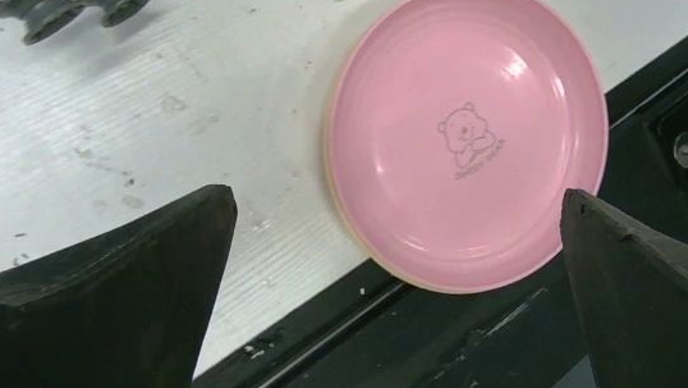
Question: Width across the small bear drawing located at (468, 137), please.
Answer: About 3.2 centimeters.

